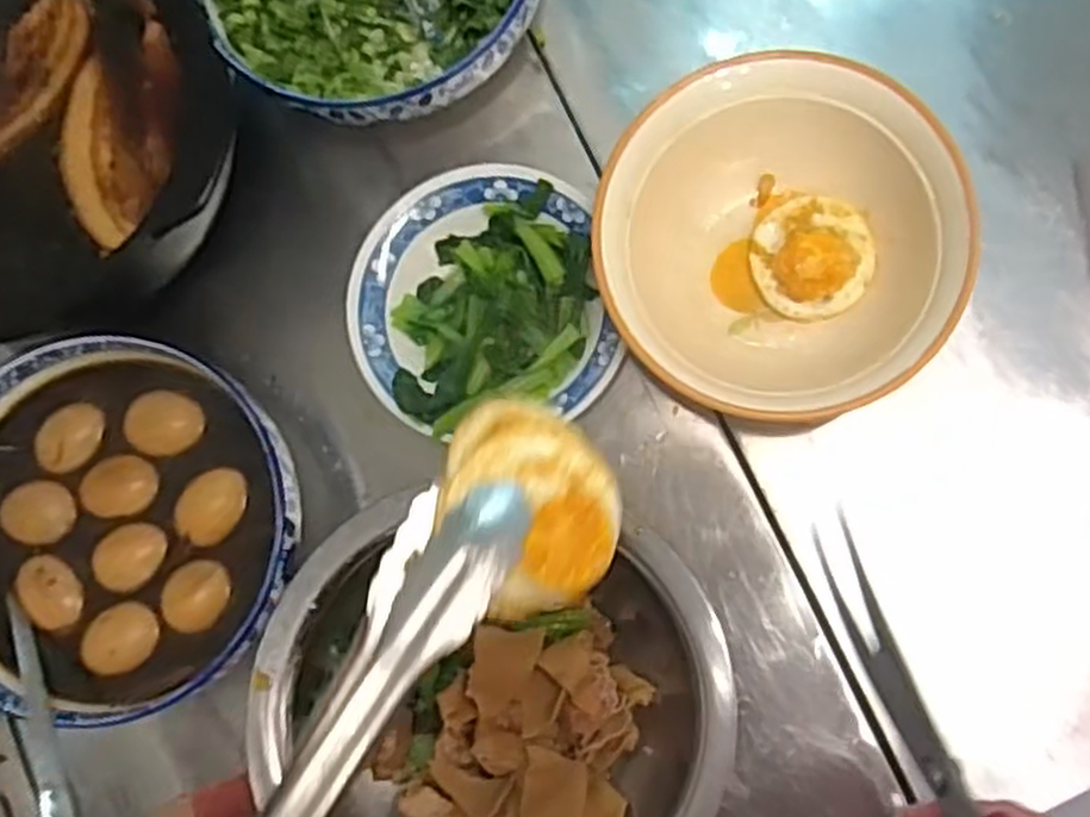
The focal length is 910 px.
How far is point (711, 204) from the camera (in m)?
0.493
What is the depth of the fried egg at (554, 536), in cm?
41.5
